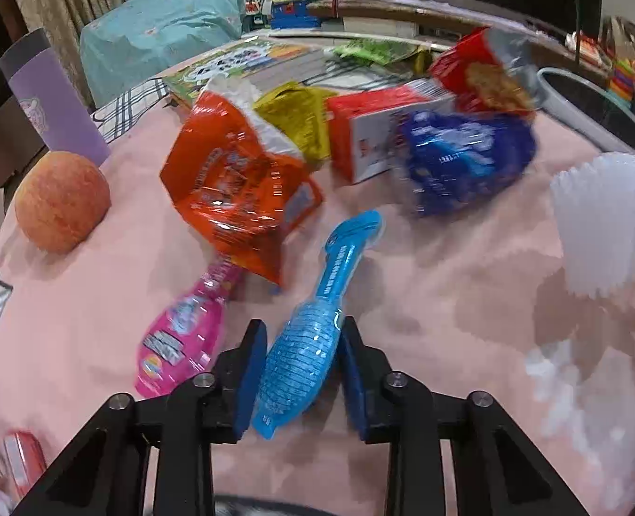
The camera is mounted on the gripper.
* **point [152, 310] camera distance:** 145 millimetres
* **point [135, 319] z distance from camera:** 142 millimetres
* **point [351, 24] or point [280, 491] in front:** point [280, 491]
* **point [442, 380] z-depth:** 108 millimetres
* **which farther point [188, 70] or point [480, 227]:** point [188, 70]
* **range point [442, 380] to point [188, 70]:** 429 millimetres
